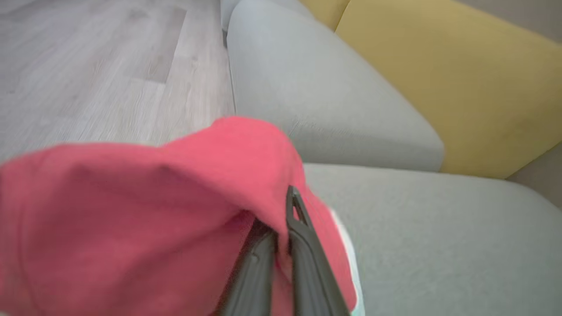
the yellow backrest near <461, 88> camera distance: 67.2 cm.
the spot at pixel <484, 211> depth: 41.4 cm.
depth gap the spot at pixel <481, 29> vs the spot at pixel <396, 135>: 9.8 cm.
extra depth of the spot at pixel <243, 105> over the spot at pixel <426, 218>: 34.4 cm.
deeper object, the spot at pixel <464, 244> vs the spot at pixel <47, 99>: The spot at pixel <47, 99>.
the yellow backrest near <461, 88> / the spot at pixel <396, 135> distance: 32.9 cm.
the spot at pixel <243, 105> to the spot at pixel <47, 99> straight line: 65.4 cm.
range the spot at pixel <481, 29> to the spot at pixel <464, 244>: 72.8 cm.
